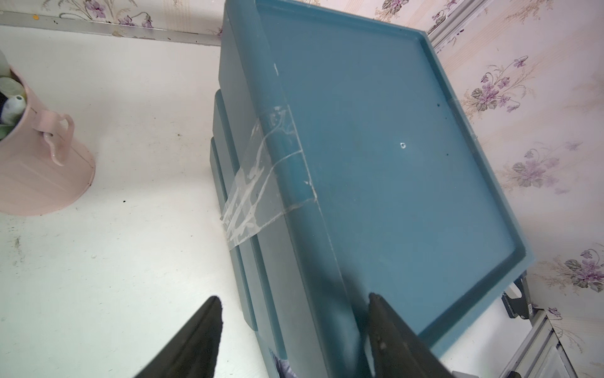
Locate the teal drawer cabinet with one point.
Answer: (376,147)
